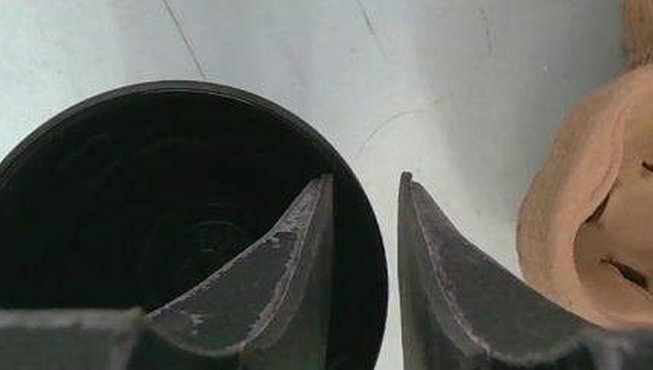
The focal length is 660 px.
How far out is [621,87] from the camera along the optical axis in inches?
8.83

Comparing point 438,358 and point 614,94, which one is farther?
point 614,94

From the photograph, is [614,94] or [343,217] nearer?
[343,217]

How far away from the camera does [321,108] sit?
0.291 meters

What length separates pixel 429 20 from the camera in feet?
0.978

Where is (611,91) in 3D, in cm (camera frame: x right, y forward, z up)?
(10.2, 22.5, 3.3)

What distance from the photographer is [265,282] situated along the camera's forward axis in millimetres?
92

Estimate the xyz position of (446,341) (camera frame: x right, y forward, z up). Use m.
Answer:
(0.012, 0.066, -0.015)

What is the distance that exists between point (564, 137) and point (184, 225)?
143mm

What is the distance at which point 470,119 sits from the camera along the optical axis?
0.970ft

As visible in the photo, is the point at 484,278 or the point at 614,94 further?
the point at 614,94

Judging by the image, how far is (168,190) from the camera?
0.179 metres

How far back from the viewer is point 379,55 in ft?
0.968

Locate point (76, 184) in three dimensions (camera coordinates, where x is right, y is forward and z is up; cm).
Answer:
(-5.7, 15.6, 0.1)

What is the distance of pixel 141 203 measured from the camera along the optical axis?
176 millimetres

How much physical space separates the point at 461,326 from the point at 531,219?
17.6 centimetres

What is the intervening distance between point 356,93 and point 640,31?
122mm

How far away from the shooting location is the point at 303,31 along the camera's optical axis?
11.55 inches

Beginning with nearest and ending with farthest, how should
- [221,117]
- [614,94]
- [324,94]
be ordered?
[221,117] → [614,94] → [324,94]

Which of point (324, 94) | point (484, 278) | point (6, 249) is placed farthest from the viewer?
point (324, 94)

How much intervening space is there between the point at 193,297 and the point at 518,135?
0.238m

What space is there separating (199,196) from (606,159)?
13.8 centimetres

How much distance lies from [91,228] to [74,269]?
1.0 centimetres
